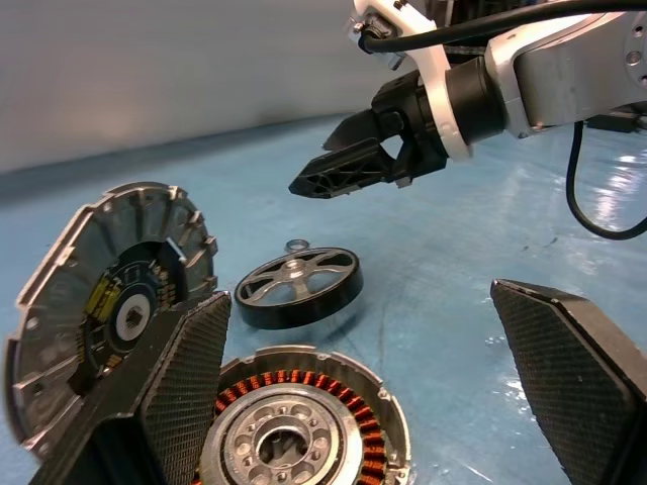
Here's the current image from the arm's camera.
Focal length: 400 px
Depth estimate for the spot at pixel 270,458, please. In mm, please.
Maybe 149 millimetres.
For this image, is the spot at pixel 272,308 less than 400 millimetres away from the camera?
yes
Guess how far the spot at pixel 501,263 is from the lens. In mm, please.
Somewhere near 318 millimetres.
I need the actual distance from the spot at pixel 270,458 to the spot at pixel 501,263, not the on-screen one. In mm, please.
That's roughly 243 millimetres.
